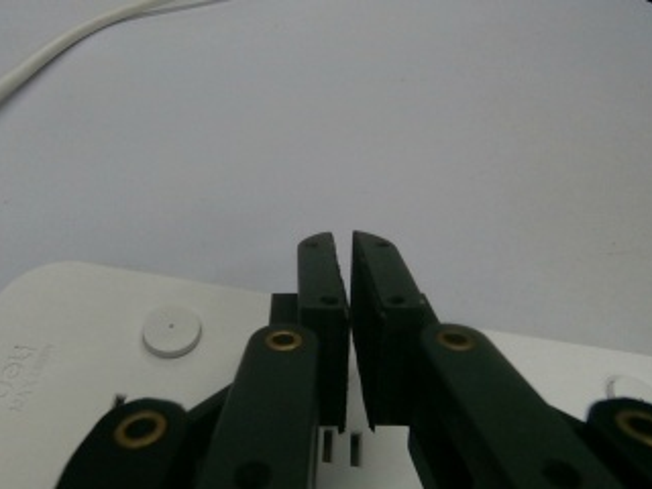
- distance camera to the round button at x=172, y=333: 10.9 cm
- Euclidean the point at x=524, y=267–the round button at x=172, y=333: 15.5 cm
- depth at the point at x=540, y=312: 18.4 cm
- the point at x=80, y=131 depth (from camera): 20.2 cm
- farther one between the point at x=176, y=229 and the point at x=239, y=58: the point at x=239, y=58
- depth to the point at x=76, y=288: 11.3 cm
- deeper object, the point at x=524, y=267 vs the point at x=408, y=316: the point at x=524, y=267
